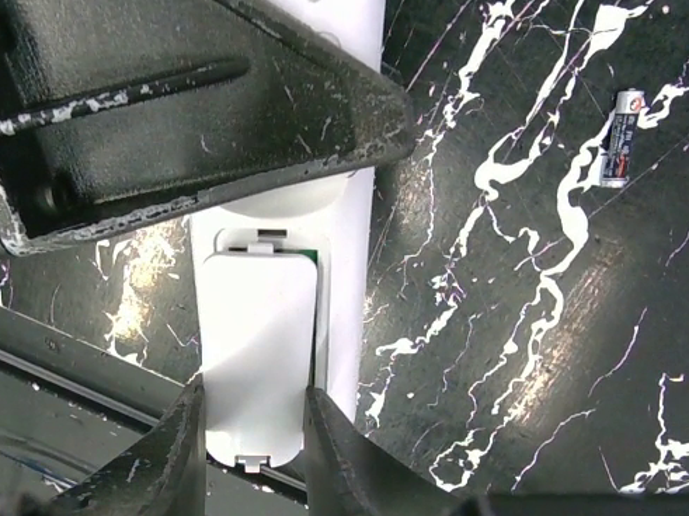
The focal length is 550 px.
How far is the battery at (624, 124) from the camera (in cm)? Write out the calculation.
Real size ~ 4.2 cm
Edge pixels: (612, 186), (632, 90)
Apparent size = sqrt((632 - 612)**2 + (186 - 90)**2) = 98 px
Distance = focal length * real size / apparent size = 550 * 4.2 / 98 = 23.6 cm
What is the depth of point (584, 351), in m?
0.291
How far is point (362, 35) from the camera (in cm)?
10.9
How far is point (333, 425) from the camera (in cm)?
11.1
